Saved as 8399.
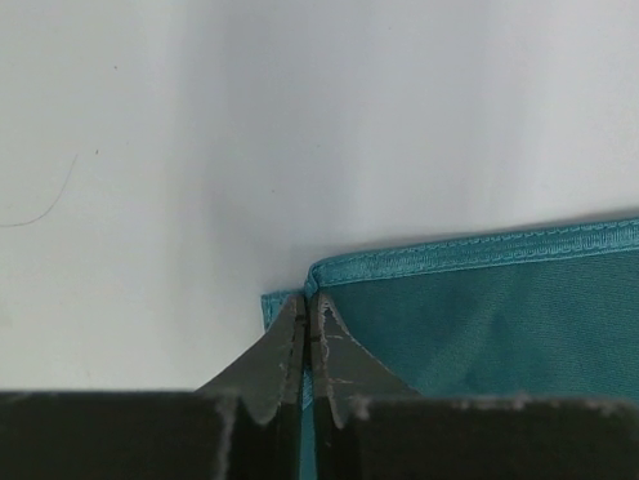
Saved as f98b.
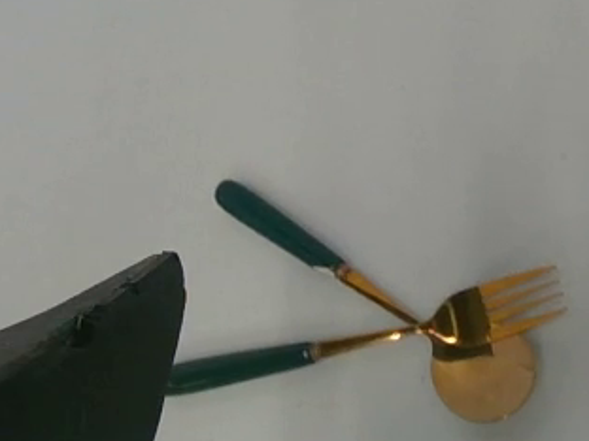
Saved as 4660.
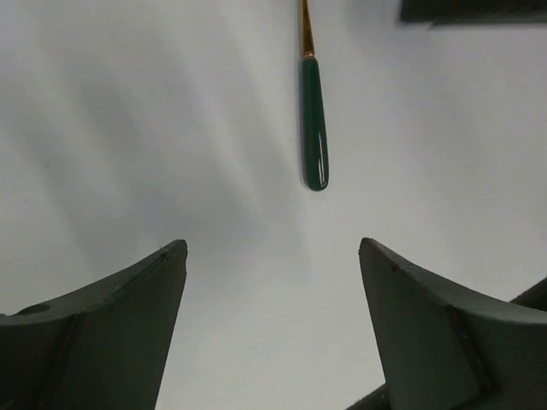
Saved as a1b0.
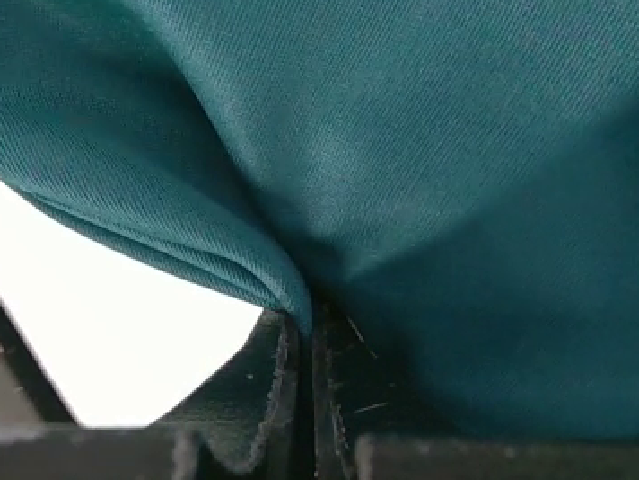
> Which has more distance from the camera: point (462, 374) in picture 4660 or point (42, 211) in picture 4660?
point (42, 211) in picture 4660
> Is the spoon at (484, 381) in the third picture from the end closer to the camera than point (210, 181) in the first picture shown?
No.
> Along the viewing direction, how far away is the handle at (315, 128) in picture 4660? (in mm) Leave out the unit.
212
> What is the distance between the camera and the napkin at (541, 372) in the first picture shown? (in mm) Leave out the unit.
150
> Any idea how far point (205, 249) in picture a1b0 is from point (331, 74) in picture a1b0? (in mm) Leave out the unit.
39
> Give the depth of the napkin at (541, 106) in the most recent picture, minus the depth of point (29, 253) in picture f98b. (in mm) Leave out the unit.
-331
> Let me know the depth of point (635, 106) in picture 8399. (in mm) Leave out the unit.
125
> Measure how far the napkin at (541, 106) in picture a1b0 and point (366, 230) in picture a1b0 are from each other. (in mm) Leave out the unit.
36
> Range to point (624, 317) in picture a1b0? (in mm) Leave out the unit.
111
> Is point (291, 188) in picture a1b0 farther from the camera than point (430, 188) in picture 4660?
No.
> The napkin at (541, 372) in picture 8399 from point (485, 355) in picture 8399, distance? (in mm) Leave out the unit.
17
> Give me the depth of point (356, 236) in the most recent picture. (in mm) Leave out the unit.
126
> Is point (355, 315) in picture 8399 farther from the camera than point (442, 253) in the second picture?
No.
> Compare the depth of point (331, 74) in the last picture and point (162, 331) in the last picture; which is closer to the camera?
point (331, 74) in the last picture
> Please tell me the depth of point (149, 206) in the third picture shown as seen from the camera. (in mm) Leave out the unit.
200
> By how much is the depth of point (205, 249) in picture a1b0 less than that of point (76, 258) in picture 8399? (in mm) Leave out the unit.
39
